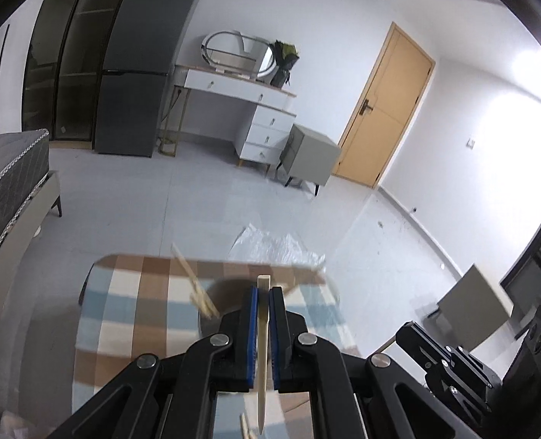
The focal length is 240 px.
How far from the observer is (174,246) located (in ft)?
3.28

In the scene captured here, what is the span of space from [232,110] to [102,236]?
5.499ft

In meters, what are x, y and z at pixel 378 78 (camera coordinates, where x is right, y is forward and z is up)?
(1.236, 2.140, 1.637)

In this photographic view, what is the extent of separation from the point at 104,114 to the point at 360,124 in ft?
8.37

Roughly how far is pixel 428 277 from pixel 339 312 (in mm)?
1675

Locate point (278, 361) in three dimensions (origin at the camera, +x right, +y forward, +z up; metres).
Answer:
(0.003, 0.067, -0.046)

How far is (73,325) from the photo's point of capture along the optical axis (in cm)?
51.4

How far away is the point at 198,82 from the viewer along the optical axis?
4.538 ft

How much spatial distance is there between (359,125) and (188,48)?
1.99 metres

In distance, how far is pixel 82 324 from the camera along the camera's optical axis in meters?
0.29

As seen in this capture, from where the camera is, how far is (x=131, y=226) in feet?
3.25

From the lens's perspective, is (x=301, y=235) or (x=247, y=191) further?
(x=247, y=191)

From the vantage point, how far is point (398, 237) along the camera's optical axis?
207.1 cm

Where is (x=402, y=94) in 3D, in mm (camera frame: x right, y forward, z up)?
(1671, 2330, 1612)

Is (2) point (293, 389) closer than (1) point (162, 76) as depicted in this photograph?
Yes

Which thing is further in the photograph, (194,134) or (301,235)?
(194,134)

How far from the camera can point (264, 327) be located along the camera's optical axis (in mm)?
116

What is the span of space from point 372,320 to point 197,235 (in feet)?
3.26

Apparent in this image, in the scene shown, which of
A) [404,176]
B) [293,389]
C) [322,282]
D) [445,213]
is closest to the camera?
[293,389]

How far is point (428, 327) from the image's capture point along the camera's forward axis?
114.1 cm

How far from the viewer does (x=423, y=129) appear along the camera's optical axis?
246.3 cm

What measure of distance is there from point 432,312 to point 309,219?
1152 millimetres

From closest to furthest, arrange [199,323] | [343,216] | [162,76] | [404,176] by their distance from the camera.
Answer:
[199,323]
[162,76]
[343,216]
[404,176]
